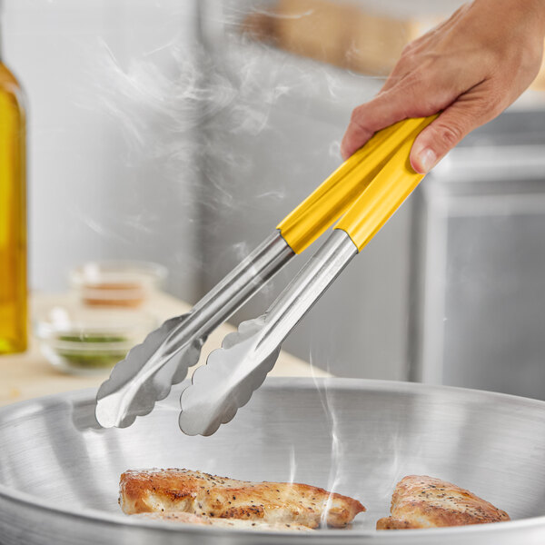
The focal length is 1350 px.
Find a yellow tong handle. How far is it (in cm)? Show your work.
Position in the image: (348, 183)
Edges: (286, 242), (433, 116)
Size in the image = sqrt((433 - 286)**2 + (242 - 116)**2) = 194 px
Real size ~ 11.6 cm
Distance from the camera = focal length * real size / size in the image = 1350 * 11.6 / 194 = 80.7 cm
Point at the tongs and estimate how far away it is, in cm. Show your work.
Position in the image: (267, 332)
Edges: (101, 425), (433, 117)
Size in the image = sqrt((433 - 101)**2 + (425 - 117)**2) = 453 px
Real size ~ 26.3 cm
Distance from the camera = focal length * real size / size in the image = 1350 * 26.3 / 453 = 78.4 cm
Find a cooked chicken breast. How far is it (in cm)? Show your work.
Position in the image: (233, 498)
Edges: (119, 485), (362, 510)
Size in the image = sqrt((362 - 119)**2 + (510 - 485)**2) = 244 px
Real size ~ 13.5 cm
Distance from the camera = focal length * real size / size in the image = 1350 * 13.5 / 244 = 74.7 cm
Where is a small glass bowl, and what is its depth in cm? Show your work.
Position in the image: (90, 336)
Edges: (39, 341), (157, 324)
Size in the image = sqrt((157 - 39)**2 + (341 - 324)**2) = 119 px
Real size ~ 9.8 cm
Distance from the camera = focal length * real size / size in the image = 1350 * 9.8 / 119 = 111.2 cm
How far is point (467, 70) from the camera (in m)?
0.854
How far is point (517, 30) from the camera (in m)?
0.857
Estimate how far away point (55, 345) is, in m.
1.084
